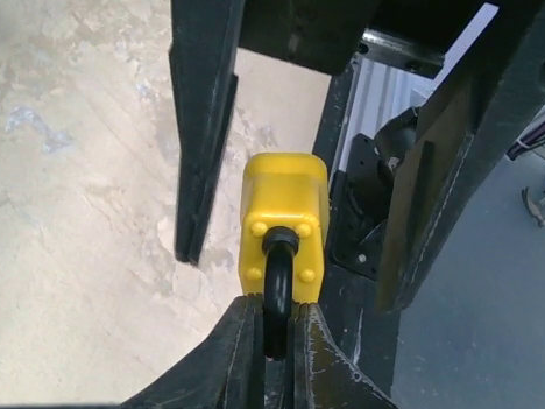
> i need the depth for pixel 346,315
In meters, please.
0.527 meters
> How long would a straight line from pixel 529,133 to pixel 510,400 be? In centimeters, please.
43.1 centimeters
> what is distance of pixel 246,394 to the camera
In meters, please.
0.078 meters
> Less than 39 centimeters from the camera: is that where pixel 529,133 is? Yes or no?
no
